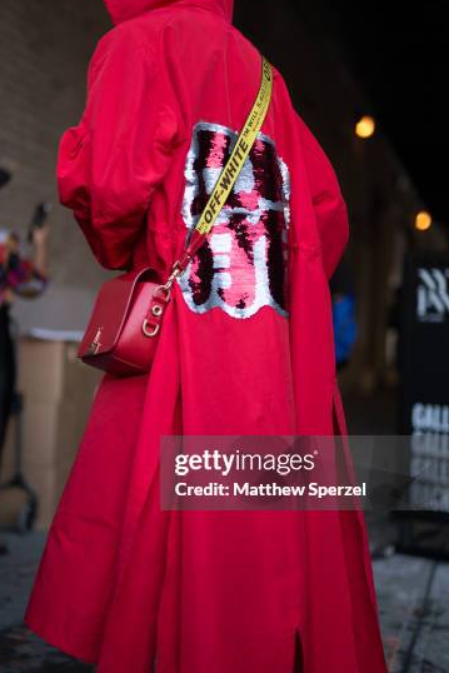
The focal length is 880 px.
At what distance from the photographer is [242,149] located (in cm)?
192

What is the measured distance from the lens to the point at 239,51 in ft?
6.57

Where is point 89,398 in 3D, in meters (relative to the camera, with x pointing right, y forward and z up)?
(-0.75, 4.89, -0.35)

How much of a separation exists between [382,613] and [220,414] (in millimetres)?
1828

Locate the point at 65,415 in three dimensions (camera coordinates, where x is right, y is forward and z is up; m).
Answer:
(-0.85, 4.67, -0.42)

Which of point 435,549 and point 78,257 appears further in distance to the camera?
point 78,257

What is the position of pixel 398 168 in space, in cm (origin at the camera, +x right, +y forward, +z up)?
(447, 2262, 432)

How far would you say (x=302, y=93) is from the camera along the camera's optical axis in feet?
40.8

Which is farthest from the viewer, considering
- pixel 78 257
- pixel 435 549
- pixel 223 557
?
pixel 78 257

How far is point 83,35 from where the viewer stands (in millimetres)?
6579

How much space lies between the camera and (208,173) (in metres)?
1.88

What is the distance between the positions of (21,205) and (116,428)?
13.7 ft

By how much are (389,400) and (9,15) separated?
11.3 meters

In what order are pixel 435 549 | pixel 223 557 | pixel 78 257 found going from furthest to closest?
pixel 78 257
pixel 435 549
pixel 223 557

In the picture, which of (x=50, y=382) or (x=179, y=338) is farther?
(x=50, y=382)

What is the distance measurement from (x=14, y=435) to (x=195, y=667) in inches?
124

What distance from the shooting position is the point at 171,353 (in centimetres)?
185

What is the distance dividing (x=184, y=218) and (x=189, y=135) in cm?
18

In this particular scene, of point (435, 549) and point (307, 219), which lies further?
point (435, 549)

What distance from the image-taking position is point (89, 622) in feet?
6.07

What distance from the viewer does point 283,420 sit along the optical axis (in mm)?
1859

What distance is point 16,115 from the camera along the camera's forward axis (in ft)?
19.0

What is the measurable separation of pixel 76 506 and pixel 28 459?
9.28 feet
